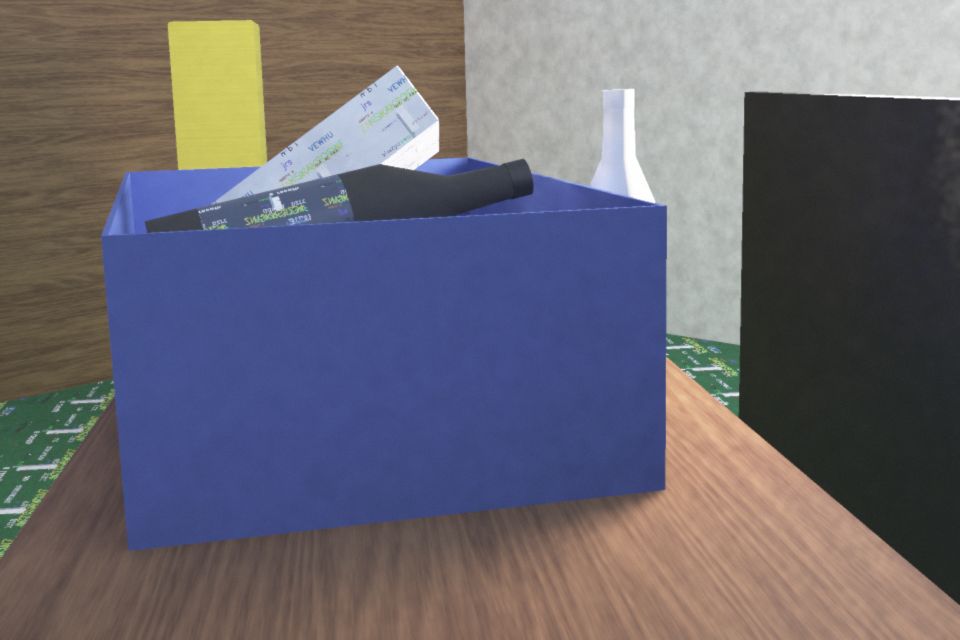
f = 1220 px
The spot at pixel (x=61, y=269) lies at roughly 3.838 m from the camera.
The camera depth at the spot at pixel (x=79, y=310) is 3.899 m.
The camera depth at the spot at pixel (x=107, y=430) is 1.148 m.
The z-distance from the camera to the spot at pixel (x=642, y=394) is 0.925 m.
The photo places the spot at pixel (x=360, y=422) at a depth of 0.874 m.
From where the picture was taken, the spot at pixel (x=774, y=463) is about 1.004 m away.
